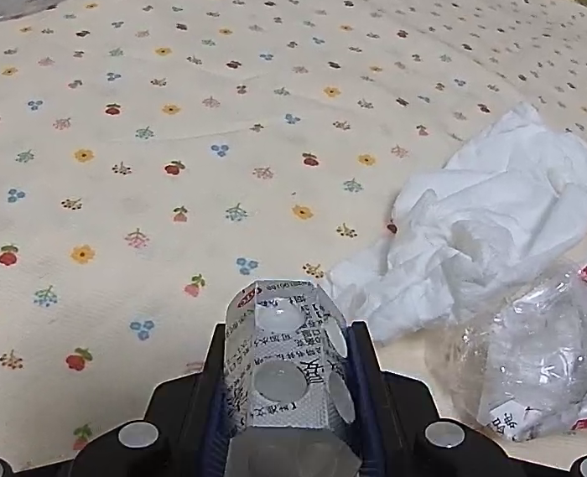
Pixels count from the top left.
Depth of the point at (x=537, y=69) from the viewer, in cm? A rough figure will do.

~34 cm

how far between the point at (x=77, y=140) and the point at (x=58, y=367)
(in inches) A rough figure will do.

~4 in

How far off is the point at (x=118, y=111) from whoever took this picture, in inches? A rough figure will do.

~8 in

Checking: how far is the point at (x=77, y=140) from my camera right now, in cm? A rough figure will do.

~20 cm

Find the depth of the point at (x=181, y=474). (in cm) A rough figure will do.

~7 cm

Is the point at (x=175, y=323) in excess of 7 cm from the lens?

Yep

